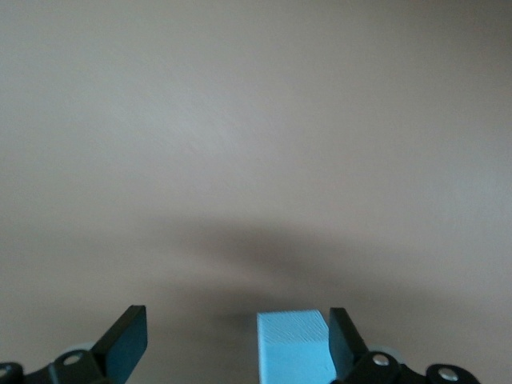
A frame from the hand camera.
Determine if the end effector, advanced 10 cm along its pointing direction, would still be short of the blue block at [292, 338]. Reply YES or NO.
NO
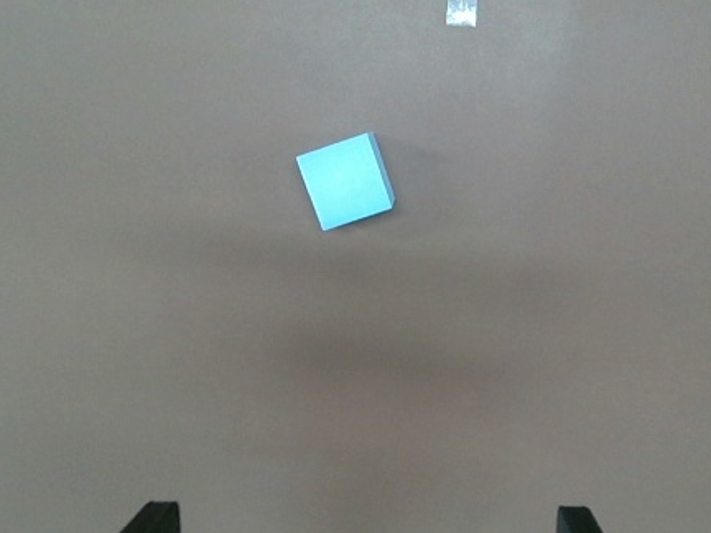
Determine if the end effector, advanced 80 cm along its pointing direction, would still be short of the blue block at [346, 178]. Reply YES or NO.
NO
